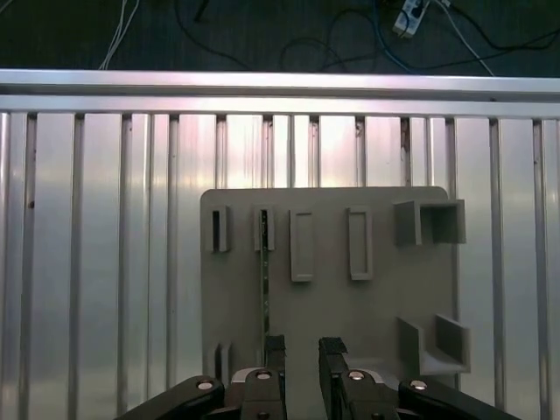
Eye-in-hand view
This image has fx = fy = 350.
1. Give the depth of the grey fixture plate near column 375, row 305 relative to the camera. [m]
Measured from the camera, the grey fixture plate near column 375, row 305 is 0.284 metres away.
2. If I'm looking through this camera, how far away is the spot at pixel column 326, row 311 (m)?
The spot at pixel column 326, row 311 is at a depth of 0.283 metres.
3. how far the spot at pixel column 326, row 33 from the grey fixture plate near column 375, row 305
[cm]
The segment joining the spot at pixel column 326, row 33 and the grey fixture plate near column 375, row 305 has a length of 108.4 centimetres.
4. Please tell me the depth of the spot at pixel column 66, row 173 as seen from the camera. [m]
In camera coordinates, the spot at pixel column 66, row 173 has a depth of 0.289 metres.
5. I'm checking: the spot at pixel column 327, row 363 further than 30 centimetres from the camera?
no
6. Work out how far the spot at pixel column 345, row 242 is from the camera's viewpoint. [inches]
The spot at pixel column 345, row 242 has a depth from the camera of 11.2 inches.
